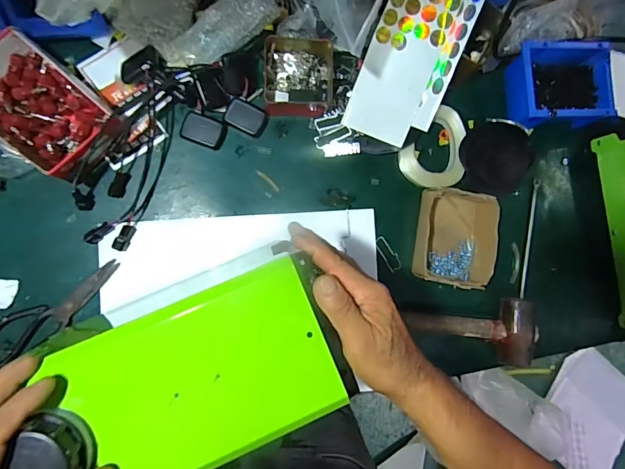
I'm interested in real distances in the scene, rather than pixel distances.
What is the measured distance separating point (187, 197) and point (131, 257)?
0.376 ft

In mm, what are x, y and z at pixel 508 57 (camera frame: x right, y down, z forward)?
(307, -278, 641)

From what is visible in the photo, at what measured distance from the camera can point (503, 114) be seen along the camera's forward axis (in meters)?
0.670

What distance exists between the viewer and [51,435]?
0.326 meters

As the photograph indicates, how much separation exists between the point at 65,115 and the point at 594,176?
800 mm

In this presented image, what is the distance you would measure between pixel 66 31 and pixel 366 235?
51.0 centimetres

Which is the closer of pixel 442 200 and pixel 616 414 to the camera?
pixel 442 200

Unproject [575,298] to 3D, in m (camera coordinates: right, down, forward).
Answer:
(0.424, 0.102, 0.672)

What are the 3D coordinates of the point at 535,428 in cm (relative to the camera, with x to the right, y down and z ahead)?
(58.6, 50.5, 111.6)

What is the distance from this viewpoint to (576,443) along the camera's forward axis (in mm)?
1442

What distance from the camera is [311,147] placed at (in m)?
0.640

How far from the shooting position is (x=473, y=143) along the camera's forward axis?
63.3 centimetres

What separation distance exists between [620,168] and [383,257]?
37.4 cm

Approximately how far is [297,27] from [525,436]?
1.157 m

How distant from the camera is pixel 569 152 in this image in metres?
0.666

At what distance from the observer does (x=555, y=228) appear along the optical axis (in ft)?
2.189

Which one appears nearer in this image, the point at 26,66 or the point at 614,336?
the point at 26,66

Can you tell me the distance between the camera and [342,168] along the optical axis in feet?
2.104

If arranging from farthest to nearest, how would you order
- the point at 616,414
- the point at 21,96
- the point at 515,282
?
1. the point at 616,414
2. the point at 515,282
3. the point at 21,96

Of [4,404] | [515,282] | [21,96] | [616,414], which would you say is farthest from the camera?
[616,414]

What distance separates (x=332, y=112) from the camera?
25.12 inches

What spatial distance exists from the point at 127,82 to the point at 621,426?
70.30 inches
